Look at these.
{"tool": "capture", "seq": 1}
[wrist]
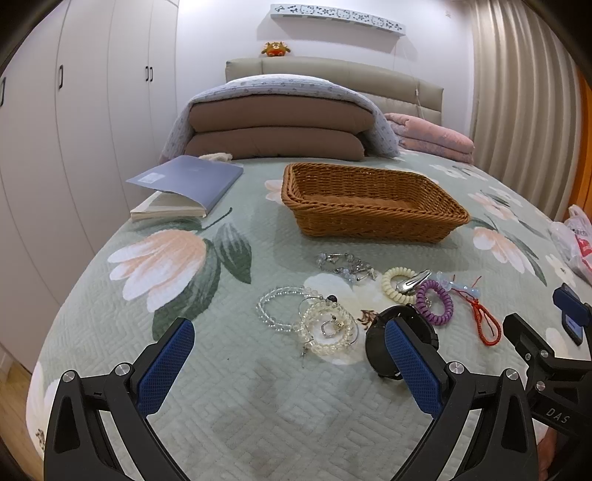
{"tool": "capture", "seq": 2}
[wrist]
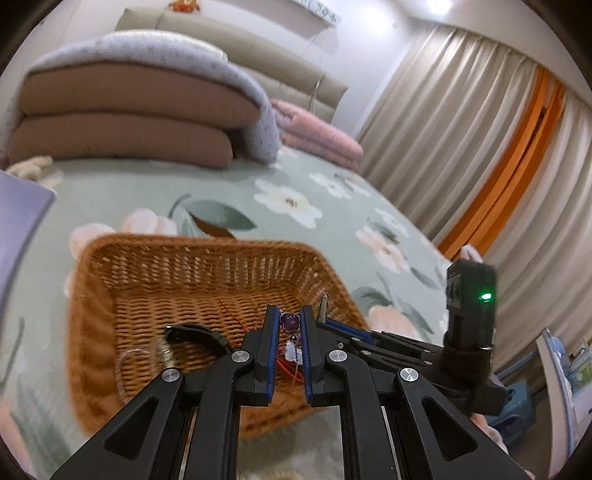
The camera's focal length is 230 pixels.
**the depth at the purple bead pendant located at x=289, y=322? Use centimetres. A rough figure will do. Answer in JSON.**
{"answer_cm": 12}

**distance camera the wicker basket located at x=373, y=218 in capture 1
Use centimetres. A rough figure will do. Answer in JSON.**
{"answer_cm": 28}

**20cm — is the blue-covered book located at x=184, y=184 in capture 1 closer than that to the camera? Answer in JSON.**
{"answer": false}

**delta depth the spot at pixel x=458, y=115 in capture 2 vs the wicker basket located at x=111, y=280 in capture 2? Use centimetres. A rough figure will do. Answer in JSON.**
{"answer_cm": 104}

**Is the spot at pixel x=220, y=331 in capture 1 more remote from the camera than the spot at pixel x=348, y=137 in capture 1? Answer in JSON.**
{"answer": false}

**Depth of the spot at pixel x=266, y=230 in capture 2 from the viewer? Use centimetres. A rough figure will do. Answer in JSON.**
{"answer_cm": 43}

